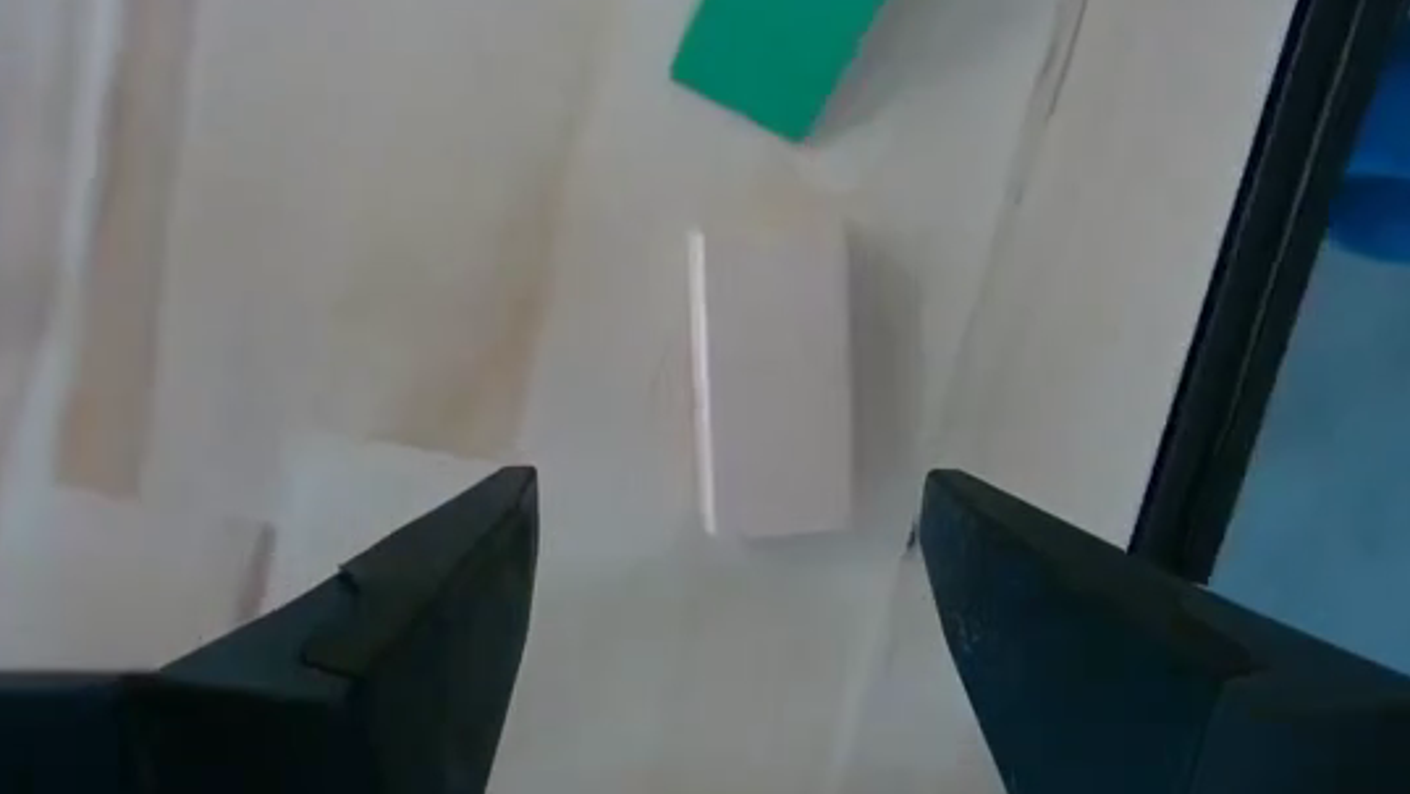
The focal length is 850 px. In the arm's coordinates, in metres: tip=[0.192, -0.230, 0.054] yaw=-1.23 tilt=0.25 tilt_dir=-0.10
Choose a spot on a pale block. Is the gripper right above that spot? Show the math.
Pale block: pixel (771, 383)
Where the gripper would land: (677, 405)
Gap right in the image ≈ 0.021 m
Gap up in the image ≈ 0.004 m
Image right, in the arm's axes = (cos(yaw), sin(yaw)) = (cos(-1.23), sin(-1.23)) = (0.334, -0.942)
Image up, in the arm's axes = (-sin(yaw), cos(yaw)) = (0.942, 0.334)
Move = gap right * image right + gap up * image up = 0.021 * (0.334, -0.942) + 0.004 * (0.942, 0.334) = (0.011, -0.018) m
New position = tip + move = (0.192, -0.230) + (0.011, -0.018) = (0.203, -0.248) m
Distance to move = sqrt(0.011^2 + (-0.018)^2) = 0.021 m
Lined up (within 0.02 m)? 0.021 >= 0.02, so no
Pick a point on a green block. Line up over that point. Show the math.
Green block: pixel (808, 3)
Where the gripper would land: (677, 405)
Gap right in the image ≈ 0.023 m
Gap up in the image ≈ 0.081 m
Image right, in the arm's axes = (cos(yaw), sin(yaw)) = (cos(-1.23), sin(-1.23)) = (0.334, -0.942)
Image up, in the arm's axes = (-sin(yaw), cos(yaw)) = (0.942, 0.334)
Move = gap right * image right + gap up * image up = 0.023 * (0.334, -0.942) + 0.081 * (0.942, 0.334) = (0.084, 0.005) m
New position = tip + move = (0.192, -0.230) + (0.084, 0.005) = (0.276, -0.225) m
Distance to move = sqrt(0.084^2 + 0.005^2) = 0.084 m
Lined up to begin with (within 0.02 m)? 0.084 >= 0.02, so no
